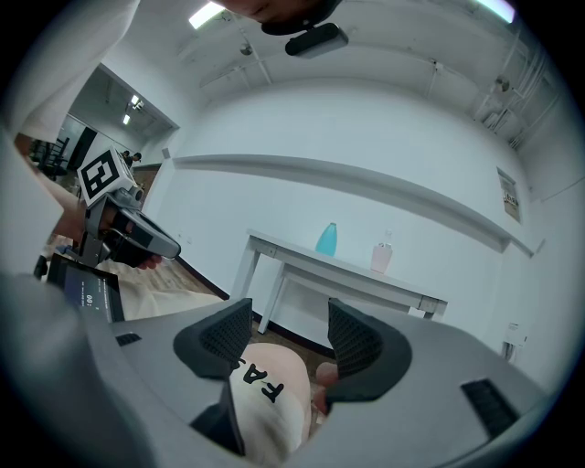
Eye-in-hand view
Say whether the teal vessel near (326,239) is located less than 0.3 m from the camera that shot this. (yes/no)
No

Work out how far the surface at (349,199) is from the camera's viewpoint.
Roughly 1.070 m from the viewpoint.

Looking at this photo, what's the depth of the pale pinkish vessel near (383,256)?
0.470 m, roughly.

